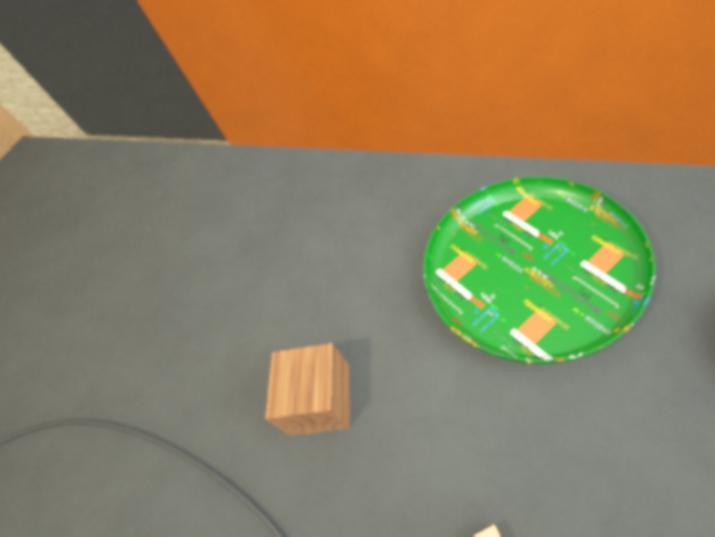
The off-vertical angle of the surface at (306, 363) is 90°.
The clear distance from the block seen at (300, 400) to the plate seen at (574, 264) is 79 mm.
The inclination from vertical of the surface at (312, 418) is 2°.
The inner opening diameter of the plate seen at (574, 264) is 171 mm.
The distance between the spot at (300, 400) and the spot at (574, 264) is 233 mm.
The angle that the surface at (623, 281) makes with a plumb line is 90°.
